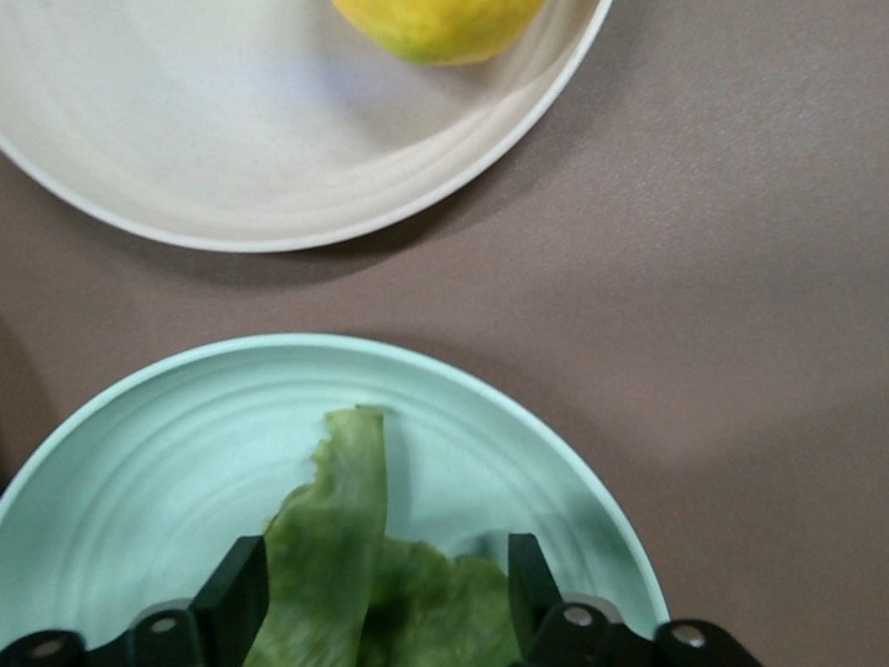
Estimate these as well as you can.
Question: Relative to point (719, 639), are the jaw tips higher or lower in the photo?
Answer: The jaw tips are higher in the photo.

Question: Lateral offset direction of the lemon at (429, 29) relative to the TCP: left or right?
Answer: My answer: right.

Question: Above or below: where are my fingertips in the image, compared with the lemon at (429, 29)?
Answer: In the image, the fingertips are below the lemon at (429, 29).

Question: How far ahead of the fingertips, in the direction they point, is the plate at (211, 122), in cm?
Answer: 1.4 cm.

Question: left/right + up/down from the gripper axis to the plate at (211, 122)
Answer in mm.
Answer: It's 51 mm left and 124 mm up in the gripper's frame.

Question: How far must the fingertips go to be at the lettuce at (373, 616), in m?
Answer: approx 0.017 m

